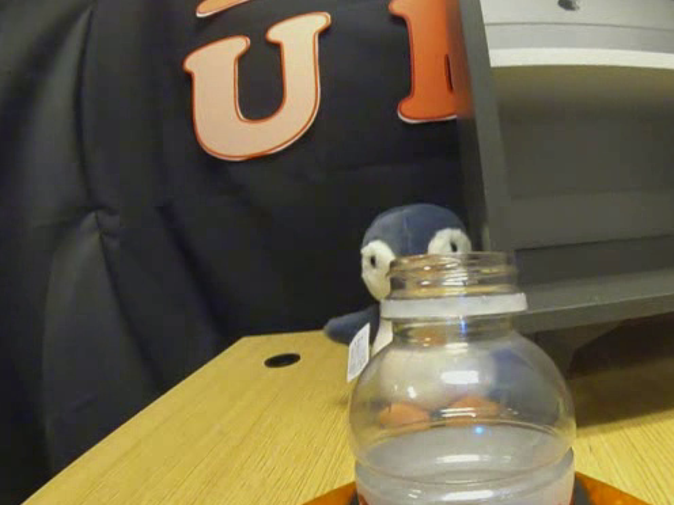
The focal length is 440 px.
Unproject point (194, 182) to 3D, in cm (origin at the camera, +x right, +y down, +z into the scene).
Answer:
(-29.9, -16.2, 86.1)

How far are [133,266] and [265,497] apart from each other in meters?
0.704

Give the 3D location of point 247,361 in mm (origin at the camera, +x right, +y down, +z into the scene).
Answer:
(-159, 201, 718)

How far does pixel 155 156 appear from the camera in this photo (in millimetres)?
903

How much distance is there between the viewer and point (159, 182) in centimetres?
89.8

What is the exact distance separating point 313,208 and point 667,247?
577 mm

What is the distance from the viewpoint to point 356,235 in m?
0.777

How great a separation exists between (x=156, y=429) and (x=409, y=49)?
2.533 feet

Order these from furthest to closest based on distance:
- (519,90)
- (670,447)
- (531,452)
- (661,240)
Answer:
(661,240) → (519,90) → (670,447) → (531,452)

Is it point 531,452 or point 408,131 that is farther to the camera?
point 408,131

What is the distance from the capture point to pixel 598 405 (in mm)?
339

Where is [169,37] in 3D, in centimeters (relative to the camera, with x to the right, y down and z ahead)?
(-43.6, -55.5, 84.8)

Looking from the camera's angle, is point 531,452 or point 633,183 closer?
point 531,452

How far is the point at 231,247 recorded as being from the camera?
33.72 inches

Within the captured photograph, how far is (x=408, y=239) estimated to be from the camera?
14.76 inches

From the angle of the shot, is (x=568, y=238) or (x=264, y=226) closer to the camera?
(x=568, y=238)

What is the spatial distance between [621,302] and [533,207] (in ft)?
0.901

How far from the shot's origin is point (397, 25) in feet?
2.311

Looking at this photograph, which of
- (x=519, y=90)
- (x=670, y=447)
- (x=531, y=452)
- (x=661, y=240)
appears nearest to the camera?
(x=531, y=452)

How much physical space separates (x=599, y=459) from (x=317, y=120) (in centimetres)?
71.9

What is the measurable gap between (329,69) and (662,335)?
2.408 ft

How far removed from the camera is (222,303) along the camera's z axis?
0.887m

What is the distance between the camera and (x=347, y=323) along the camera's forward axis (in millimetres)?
445
